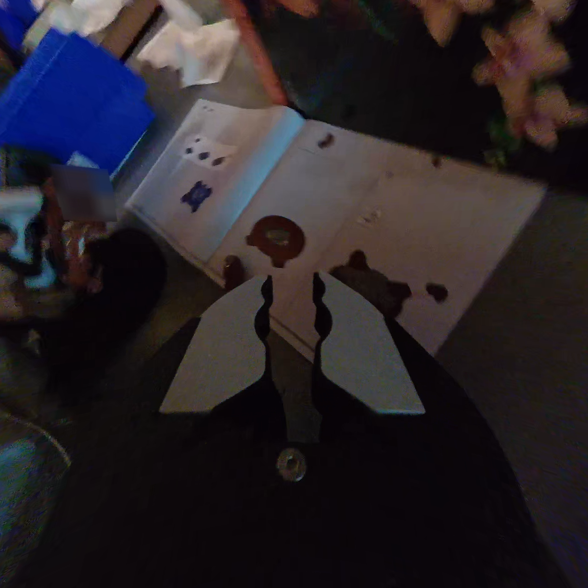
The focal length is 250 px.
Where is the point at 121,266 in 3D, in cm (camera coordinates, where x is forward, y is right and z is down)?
(27.9, -19.5, -3.1)

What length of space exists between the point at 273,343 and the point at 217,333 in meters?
0.103

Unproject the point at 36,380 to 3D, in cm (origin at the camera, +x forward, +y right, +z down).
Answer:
(22.9, -23.9, 8.1)

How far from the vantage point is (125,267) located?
276 millimetres

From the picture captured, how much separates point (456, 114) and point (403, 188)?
0.156 feet

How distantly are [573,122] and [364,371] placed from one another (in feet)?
0.485

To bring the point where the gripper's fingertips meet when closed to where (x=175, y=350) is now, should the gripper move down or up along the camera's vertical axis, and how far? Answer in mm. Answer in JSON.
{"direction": "down", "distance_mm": 28}

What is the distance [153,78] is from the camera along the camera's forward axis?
417 mm

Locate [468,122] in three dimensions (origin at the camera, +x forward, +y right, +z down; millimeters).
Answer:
(140, 99, -97)

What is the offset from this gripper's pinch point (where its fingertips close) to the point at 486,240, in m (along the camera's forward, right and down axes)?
(0.005, 0.117, -0.022)

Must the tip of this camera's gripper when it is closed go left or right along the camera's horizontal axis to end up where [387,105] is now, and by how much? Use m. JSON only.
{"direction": "right", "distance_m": 0.064}

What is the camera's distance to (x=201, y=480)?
0.154ft

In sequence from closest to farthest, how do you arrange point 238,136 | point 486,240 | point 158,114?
point 486,240, point 238,136, point 158,114

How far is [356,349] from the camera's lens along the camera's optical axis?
0.080 metres

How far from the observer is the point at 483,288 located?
0.142 meters

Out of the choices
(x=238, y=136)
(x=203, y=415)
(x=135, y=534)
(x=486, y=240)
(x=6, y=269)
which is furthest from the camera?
(x=238, y=136)

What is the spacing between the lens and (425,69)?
0.131m

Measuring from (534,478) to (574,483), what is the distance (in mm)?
14

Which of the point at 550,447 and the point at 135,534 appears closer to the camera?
the point at 135,534

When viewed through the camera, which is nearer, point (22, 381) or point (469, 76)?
point (469, 76)

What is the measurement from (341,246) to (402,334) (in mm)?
112

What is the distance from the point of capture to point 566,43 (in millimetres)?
91

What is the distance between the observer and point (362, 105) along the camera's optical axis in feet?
0.590

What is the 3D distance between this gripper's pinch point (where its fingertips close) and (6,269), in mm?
258

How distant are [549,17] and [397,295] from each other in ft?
0.414

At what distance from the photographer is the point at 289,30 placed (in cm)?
16.6

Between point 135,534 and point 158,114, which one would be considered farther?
point 158,114
